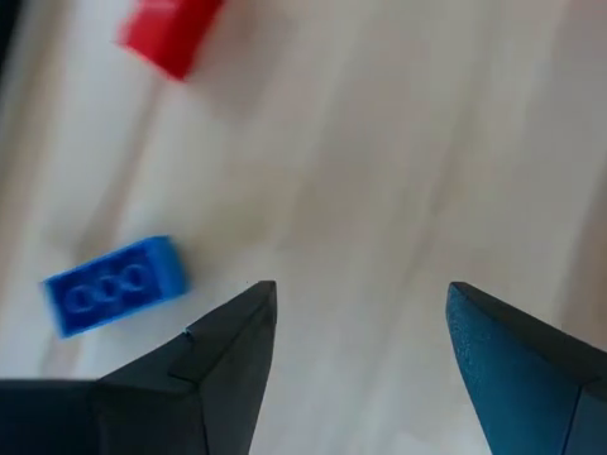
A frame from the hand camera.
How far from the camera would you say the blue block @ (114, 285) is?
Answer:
Somewhere near 20.5 cm.
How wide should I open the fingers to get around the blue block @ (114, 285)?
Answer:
The blue block @ (114, 285): about 3.2 cm.
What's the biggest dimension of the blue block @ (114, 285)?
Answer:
Best guess, 6.7 cm.
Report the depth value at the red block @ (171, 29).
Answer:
Roughly 18.9 cm.
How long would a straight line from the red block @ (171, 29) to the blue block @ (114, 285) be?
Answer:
Around 12.7 cm.
